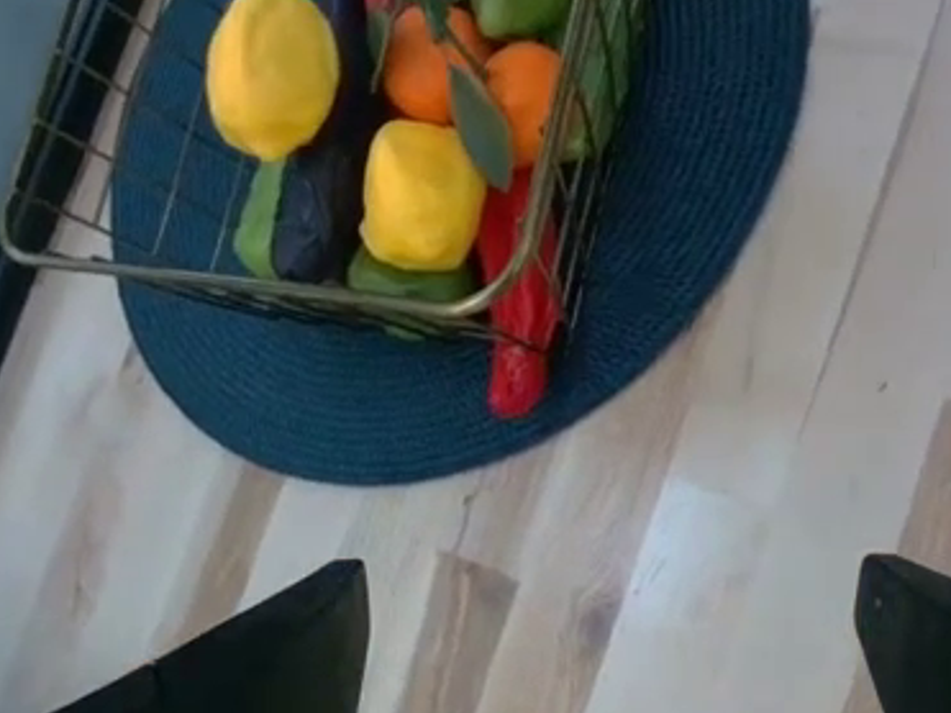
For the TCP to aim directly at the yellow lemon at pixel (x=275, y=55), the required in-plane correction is 11.1 centimeters left and 9.1 centimeters up.
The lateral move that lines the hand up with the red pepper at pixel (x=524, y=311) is 1.6 centimeters left.
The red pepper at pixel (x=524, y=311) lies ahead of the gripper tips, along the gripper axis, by 22.7 centimeters.
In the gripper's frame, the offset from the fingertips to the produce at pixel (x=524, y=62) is 1.5 centimeters left, 8.6 centimeters up and 24.0 centimeters forward.
